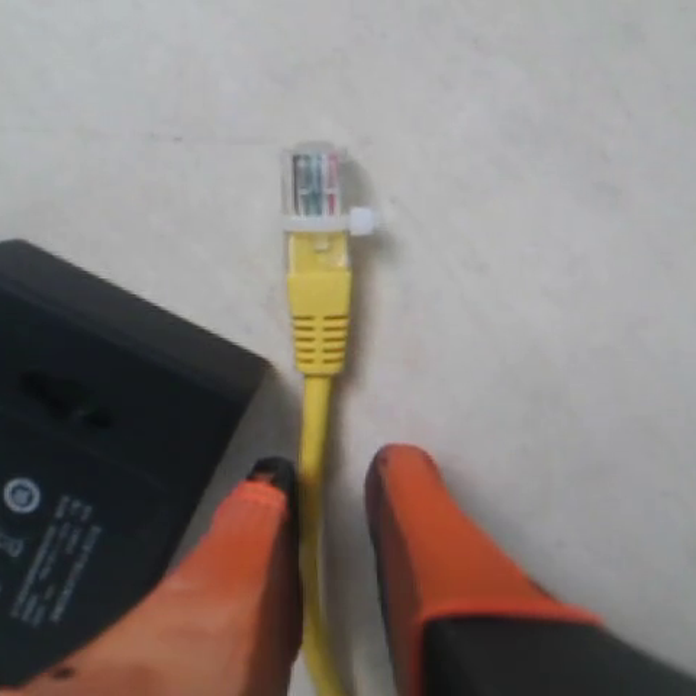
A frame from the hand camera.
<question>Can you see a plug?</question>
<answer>Yes</answer>
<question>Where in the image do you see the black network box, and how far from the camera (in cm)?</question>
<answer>(54, 463), 11.7 cm</answer>
